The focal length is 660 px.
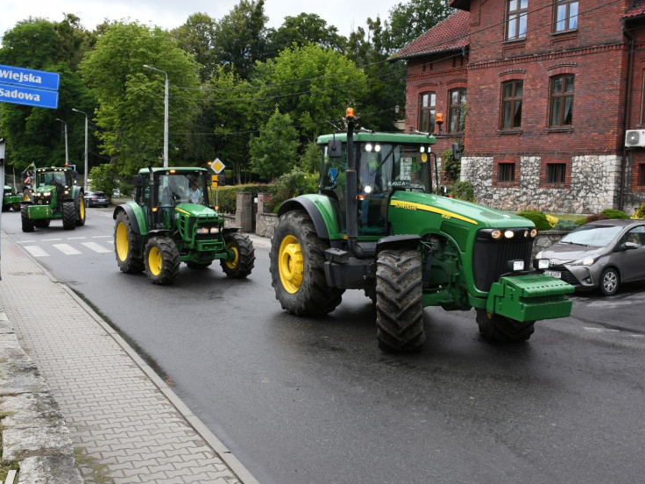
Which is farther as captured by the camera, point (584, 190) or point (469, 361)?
point (584, 190)

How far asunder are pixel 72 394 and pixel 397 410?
3202 millimetres

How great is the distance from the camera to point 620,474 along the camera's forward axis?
193 inches

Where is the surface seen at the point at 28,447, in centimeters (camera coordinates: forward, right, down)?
(458, -202, 141)

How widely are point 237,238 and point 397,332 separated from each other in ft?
22.9

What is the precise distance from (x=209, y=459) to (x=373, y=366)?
3.01m

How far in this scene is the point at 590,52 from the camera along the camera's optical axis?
2471 centimetres

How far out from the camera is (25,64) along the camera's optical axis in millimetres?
60027

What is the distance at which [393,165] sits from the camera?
31.2 feet

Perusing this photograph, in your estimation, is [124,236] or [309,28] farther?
[309,28]

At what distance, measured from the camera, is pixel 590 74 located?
2480 centimetres

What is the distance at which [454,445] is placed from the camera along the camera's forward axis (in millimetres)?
5455

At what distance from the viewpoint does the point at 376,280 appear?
837 centimetres

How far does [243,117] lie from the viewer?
53.4 metres

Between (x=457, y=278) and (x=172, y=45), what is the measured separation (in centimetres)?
4716

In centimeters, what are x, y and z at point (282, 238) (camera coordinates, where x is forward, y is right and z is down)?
(1091, -66, -5)

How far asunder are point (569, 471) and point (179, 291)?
9004mm

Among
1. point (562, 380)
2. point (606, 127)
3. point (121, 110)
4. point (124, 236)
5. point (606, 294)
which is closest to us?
point (562, 380)

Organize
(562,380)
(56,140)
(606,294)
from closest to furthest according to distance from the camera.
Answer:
(562,380) < (606,294) < (56,140)

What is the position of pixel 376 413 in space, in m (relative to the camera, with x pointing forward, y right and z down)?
(6.18, 0.51, 1.60)

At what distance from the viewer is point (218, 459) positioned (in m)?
5.11

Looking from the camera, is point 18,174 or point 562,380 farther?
point 18,174

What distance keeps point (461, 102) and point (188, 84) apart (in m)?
26.4
